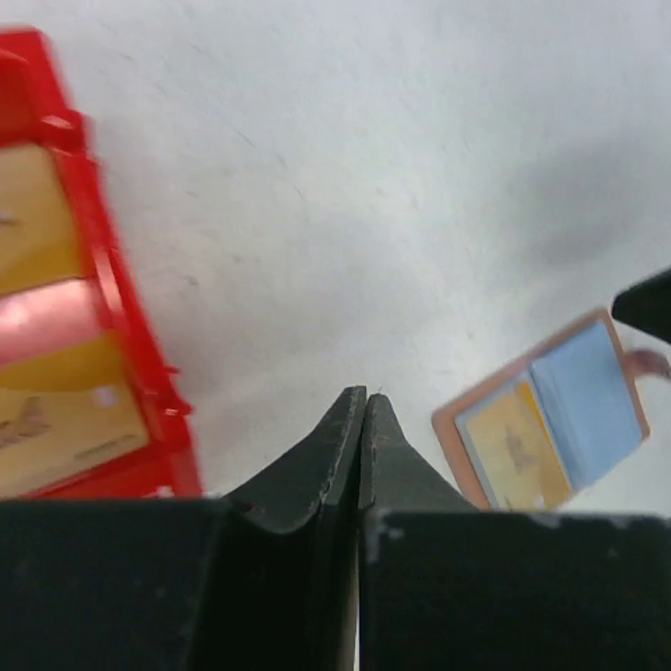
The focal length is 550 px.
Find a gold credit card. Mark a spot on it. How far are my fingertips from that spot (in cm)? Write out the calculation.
Where the fingertips would meet: pixel (365, 405), depth ≈ 14.9 cm
Gold credit card: pixel (28, 422), depth ≈ 22.9 cm
Ahead = object depth − fingertip depth = 22.9 − 14.9 = 8.0 cm
Right of the fingertips ≈ -14.5 cm
Down from the fingertips ≈ 1.7 cm
Total distance = √(ahead² + right² + down²) = √(8.0² + (-14.5)² + 1.7²) = 16.6 cm
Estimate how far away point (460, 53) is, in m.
0.33
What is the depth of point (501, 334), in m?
0.35
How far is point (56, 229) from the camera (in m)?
0.23
